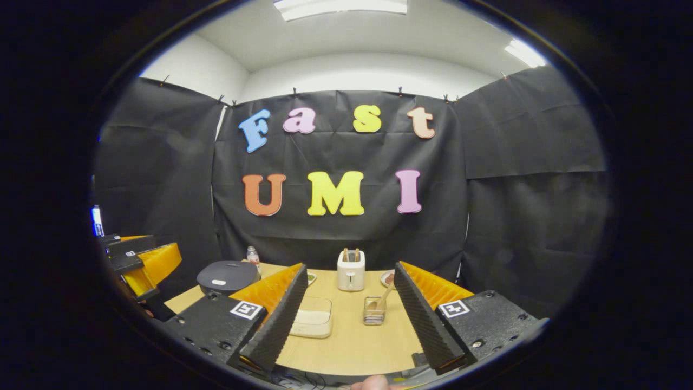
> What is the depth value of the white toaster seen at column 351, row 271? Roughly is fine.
0.71 meters
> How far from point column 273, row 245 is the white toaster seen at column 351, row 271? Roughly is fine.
0.63 meters
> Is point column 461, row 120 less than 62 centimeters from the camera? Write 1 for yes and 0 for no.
0
